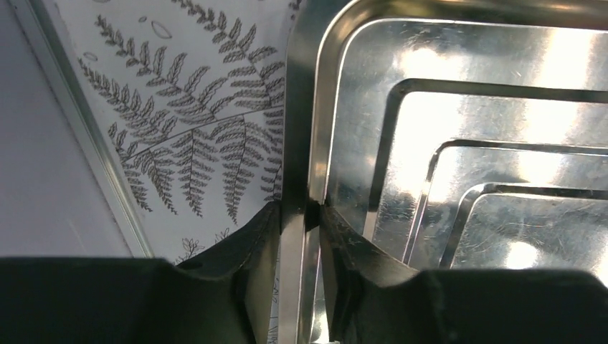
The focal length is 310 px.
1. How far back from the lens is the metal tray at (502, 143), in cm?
13.0 cm
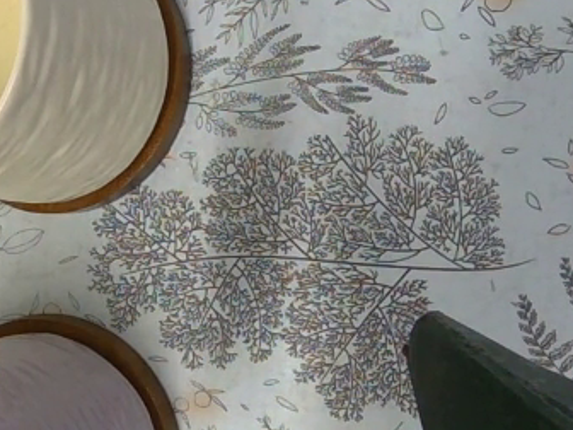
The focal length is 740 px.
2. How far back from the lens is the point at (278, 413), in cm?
27.4 cm
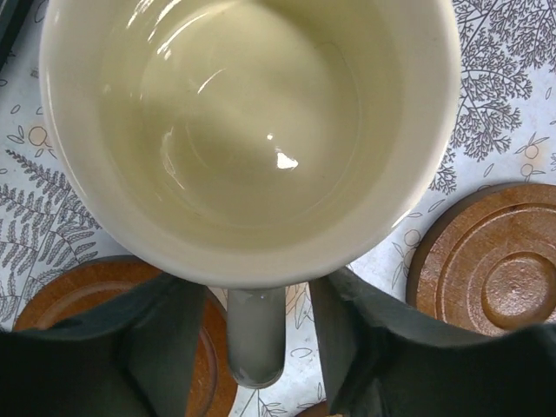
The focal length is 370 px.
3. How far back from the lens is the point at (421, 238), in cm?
18.8 cm
